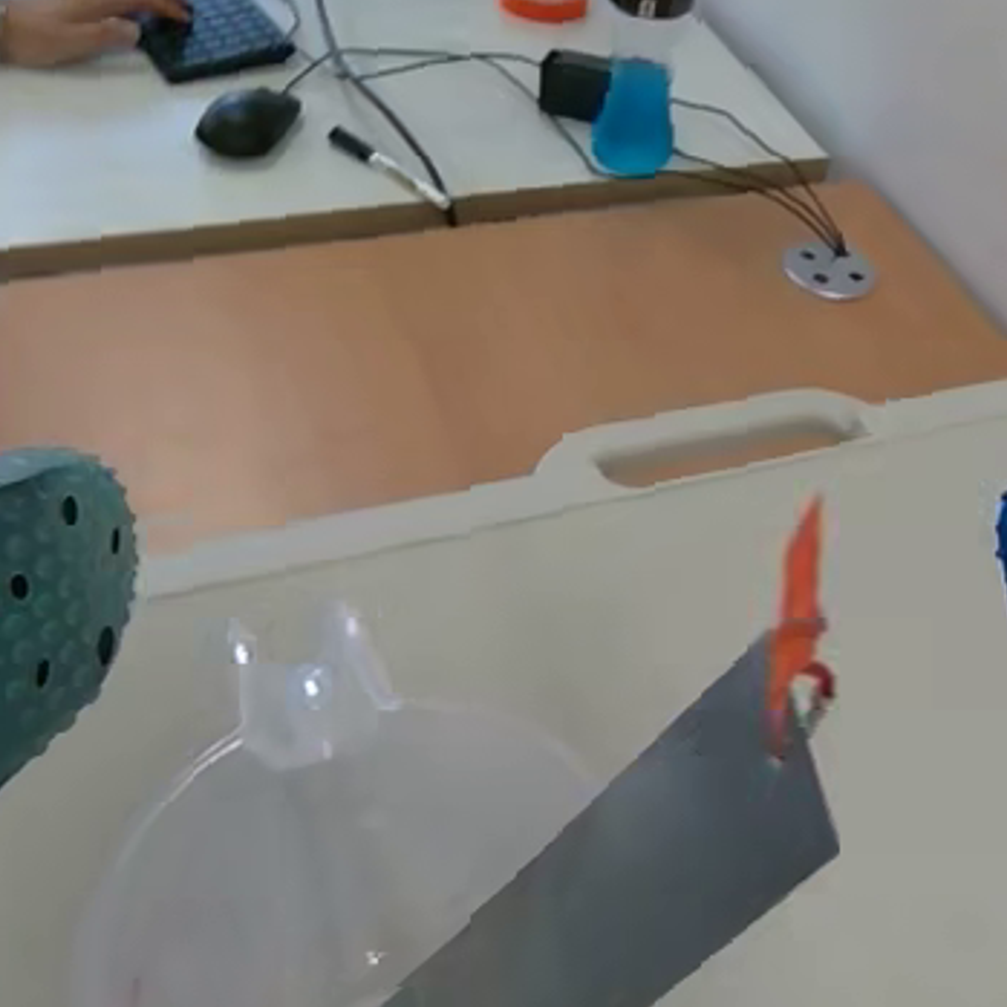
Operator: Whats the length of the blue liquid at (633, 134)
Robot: Around 9cm long.
